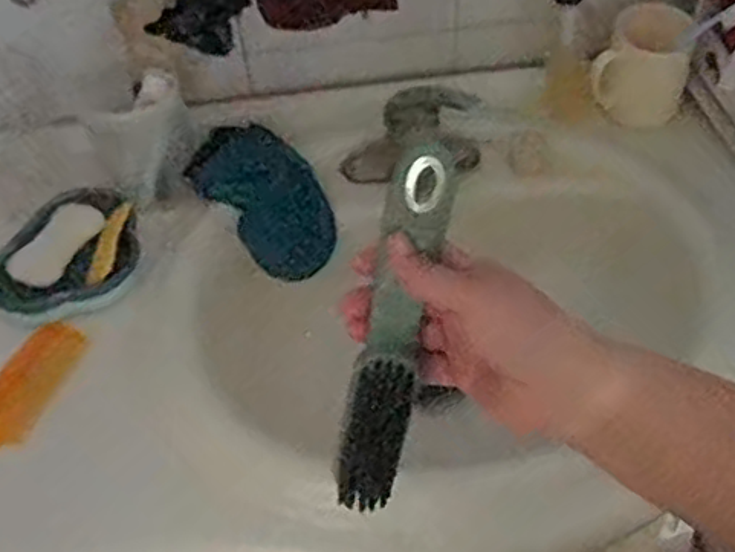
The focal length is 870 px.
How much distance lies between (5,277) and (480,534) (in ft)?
1.383

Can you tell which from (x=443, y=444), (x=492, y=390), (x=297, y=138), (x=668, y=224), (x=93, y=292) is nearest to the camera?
(x=492, y=390)

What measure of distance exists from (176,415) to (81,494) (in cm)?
8.5

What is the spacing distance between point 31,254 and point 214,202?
14.8 cm

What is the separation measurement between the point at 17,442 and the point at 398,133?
0.392 meters

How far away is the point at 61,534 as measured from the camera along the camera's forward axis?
646mm

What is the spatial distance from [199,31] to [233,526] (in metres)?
0.389

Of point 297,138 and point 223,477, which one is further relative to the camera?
point 297,138

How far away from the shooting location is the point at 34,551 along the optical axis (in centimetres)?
63.9

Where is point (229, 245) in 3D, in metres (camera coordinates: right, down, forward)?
(-0.112, -0.025, 0.751)

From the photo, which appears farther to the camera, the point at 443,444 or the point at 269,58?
the point at 269,58

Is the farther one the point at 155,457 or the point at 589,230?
the point at 589,230

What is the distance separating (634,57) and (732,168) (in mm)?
143

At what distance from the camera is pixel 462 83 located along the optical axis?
0.868 metres

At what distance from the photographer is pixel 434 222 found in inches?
17.75

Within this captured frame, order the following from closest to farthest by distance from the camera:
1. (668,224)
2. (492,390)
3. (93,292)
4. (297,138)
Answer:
(492,390) → (93,292) → (668,224) → (297,138)

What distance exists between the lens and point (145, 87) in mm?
763

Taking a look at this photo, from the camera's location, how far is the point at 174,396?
0.692 metres

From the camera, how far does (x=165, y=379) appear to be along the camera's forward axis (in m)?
0.696

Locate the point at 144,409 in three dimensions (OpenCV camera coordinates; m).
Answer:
(-0.167, 0.102, 0.690)

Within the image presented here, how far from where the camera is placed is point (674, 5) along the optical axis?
2.680ft

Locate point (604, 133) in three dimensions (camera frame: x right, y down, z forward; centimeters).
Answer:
(23.5, -14.1, 84.4)

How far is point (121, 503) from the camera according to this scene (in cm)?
65.8
